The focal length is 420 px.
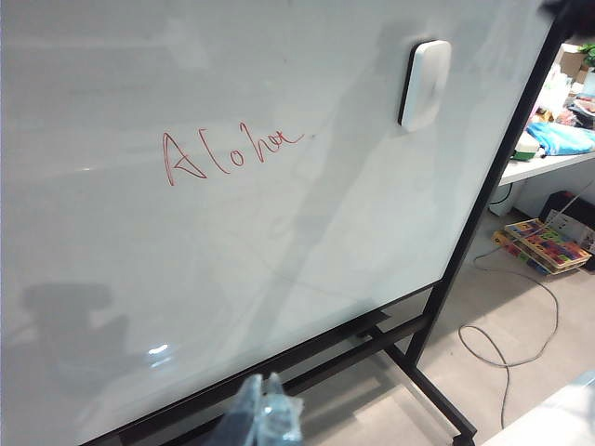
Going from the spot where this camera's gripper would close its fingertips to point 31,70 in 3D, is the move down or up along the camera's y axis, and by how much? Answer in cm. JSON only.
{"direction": "up", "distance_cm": 17.2}

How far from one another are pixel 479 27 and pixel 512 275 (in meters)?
1.844

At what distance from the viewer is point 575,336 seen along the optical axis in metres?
1.890

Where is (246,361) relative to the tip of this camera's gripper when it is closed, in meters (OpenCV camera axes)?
(-0.103, 0.226, 0.714)

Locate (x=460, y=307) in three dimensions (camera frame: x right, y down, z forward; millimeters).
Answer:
(708, 379, 1930)

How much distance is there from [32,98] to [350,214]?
19.33 inches

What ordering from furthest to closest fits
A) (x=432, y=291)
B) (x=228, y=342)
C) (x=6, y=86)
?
1. (x=432, y=291)
2. (x=228, y=342)
3. (x=6, y=86)

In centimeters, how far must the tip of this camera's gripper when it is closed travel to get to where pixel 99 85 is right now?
39.8

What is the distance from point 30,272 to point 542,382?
1.779 meters

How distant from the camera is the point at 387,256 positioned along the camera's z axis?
896mm

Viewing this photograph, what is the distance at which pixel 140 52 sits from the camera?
0.408 m

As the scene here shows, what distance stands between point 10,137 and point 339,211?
0.468 m

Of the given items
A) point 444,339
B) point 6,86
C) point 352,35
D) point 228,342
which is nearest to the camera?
point 6,86

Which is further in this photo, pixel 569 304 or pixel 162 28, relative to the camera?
pixel 569 304

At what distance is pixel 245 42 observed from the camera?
0.460 meters

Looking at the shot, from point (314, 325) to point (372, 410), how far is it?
2.126 ft

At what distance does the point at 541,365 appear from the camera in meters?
1.712

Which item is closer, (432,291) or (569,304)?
(432,291)

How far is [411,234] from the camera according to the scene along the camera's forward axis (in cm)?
90.0

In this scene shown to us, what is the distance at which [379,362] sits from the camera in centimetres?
152.1

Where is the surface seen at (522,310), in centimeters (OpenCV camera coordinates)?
(101.2, 40.6, 198.3)

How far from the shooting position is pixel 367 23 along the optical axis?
0.537m

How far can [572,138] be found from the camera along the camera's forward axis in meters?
1.437

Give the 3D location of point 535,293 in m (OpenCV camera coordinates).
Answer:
(1.145, 0.345, 2.116)

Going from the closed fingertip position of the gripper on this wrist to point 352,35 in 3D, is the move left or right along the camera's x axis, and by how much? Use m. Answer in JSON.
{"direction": "right", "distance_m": 0.069}

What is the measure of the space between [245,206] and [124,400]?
374mm

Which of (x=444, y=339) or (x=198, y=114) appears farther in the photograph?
(x=444, y=339)
